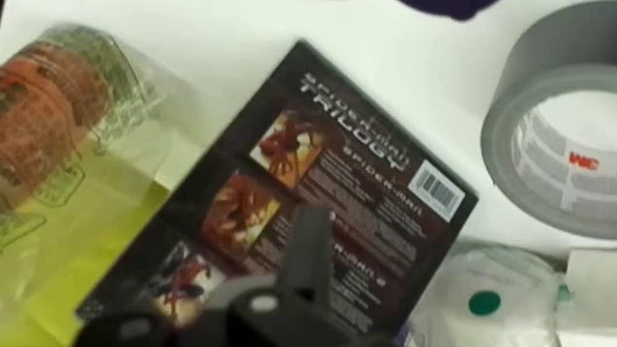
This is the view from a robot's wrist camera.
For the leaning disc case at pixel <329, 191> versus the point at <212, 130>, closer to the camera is the leaning disc case at pixel <329, 191>.
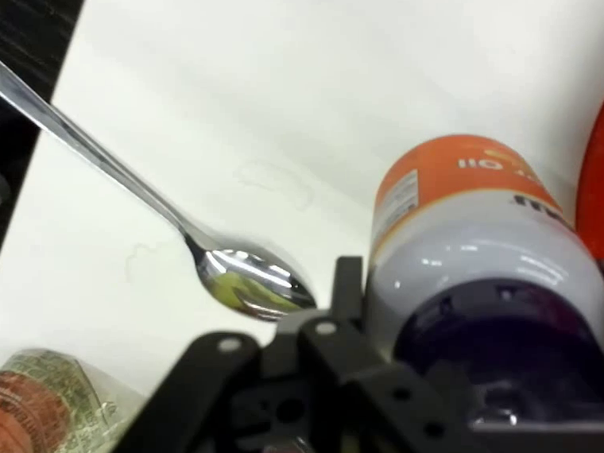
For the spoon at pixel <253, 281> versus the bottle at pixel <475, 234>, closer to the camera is the bottle.
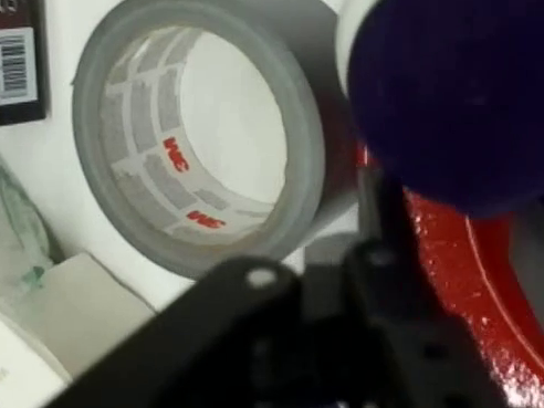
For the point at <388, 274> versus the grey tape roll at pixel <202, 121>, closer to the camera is the point at <388, 274>.
